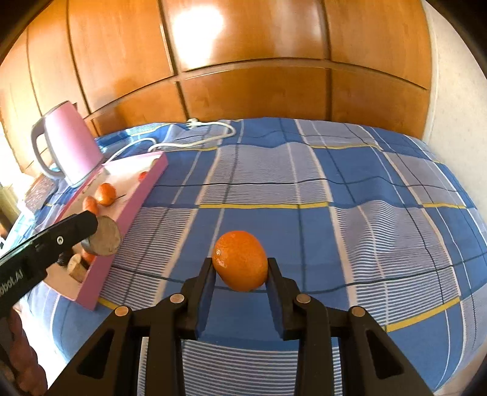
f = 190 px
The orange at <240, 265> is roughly 0.03 m across.
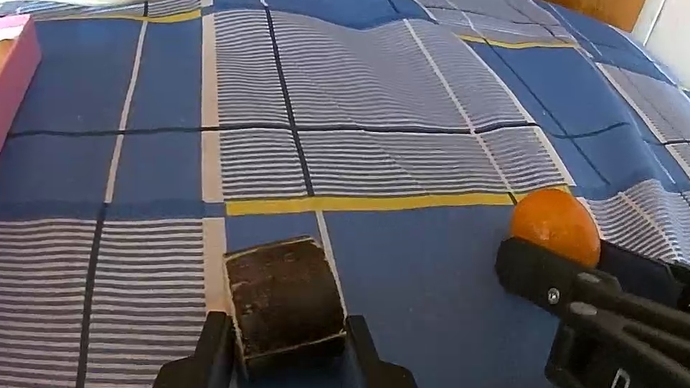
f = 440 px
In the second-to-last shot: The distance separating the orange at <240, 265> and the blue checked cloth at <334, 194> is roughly 0.18 m.
